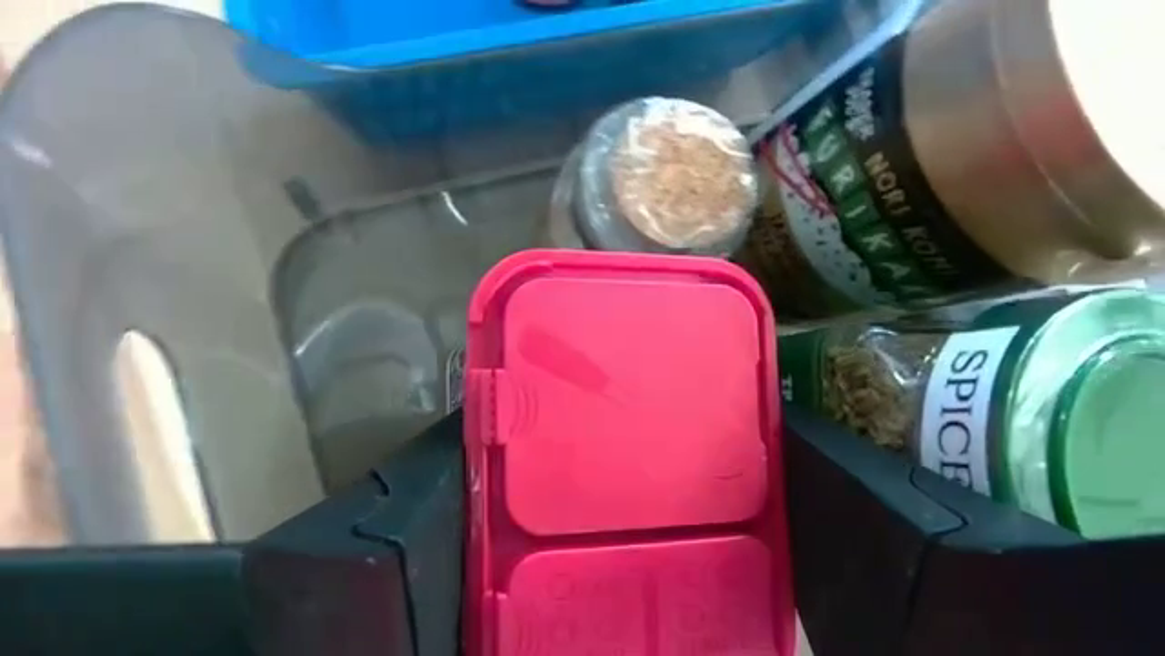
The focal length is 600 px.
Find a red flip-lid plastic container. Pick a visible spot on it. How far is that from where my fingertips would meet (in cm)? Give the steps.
Where the fingertips would meet: at (637, 426), depth ≈ 10.9 cm
Red flip-lid plastic container: at (628, 547), depth ≈ 7.7 cm
Ahead = object depth − fingertip depth = 7.7 − 10.9 = -3.2 cm
Right of the fingertips ≈ -0.4 cm
Down from the fingertips ≈ 1.0 cm
Total distance = √(ahead² + right² + down²) = √((-3.2)² + (-0.4)² + 1.0²) = 3.4 cm
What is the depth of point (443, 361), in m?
0.16
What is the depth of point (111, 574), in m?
0.04
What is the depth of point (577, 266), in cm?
8.5
